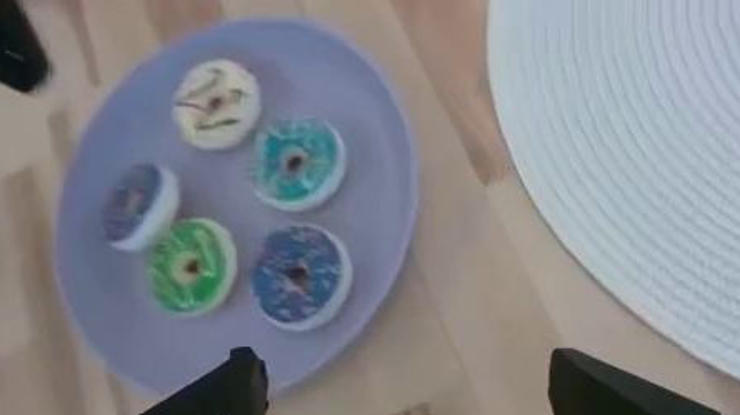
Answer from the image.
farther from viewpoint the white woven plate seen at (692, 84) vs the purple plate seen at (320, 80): The purple plate.
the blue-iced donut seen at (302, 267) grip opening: 47 millimeters.
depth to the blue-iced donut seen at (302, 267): 249 millimeters.
